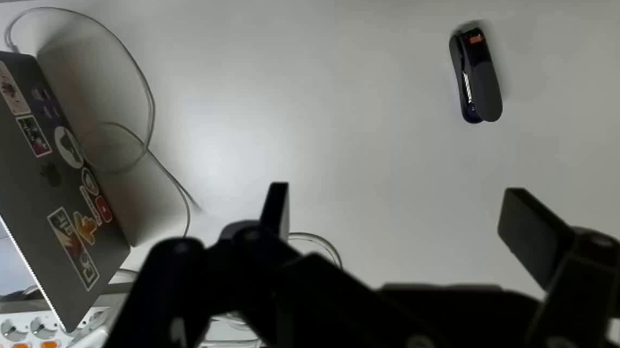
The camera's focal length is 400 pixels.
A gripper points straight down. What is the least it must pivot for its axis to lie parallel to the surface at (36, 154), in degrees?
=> 8°
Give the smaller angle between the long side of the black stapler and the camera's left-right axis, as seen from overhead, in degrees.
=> 72°
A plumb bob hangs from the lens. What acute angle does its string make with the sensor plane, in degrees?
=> 73°
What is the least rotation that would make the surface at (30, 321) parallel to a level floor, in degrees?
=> 1°
